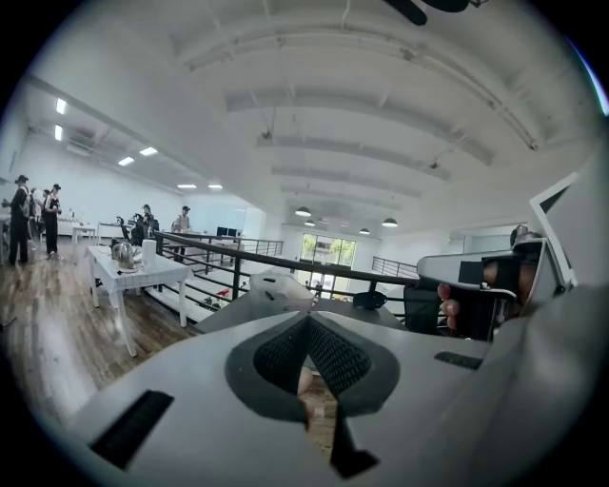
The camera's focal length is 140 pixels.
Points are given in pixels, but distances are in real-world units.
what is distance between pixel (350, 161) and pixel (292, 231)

4.7 metres

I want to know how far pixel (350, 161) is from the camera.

3.8 metres

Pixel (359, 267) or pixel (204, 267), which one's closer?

pixel (204, 267)

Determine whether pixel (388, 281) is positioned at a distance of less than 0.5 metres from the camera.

no

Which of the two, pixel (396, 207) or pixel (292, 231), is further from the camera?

pixel (292, 231)

